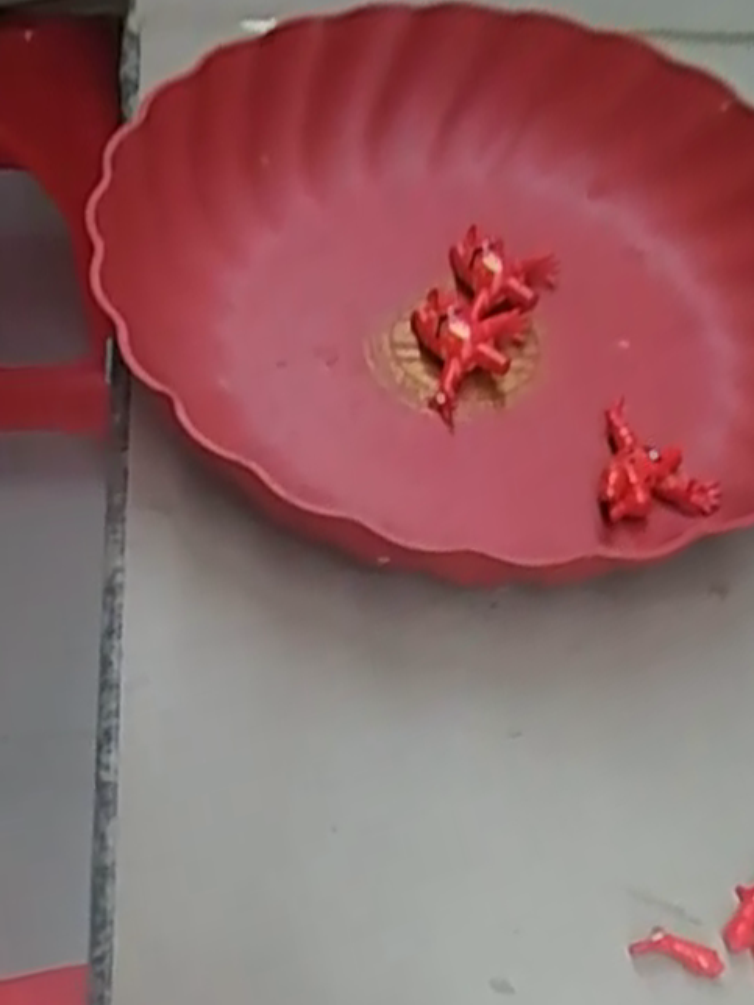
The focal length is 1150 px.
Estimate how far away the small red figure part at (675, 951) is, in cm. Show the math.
Opposite edges: (630, 943), (724, 968)
Real span ≈ 2.5 cm
Apparent span = √((724 − 630)² + (968 − 943)²) = 97 px
Depth = focal length × real span ÷ apparent span = 1150 × 2.5 ÷ 97 = 29.6 cm
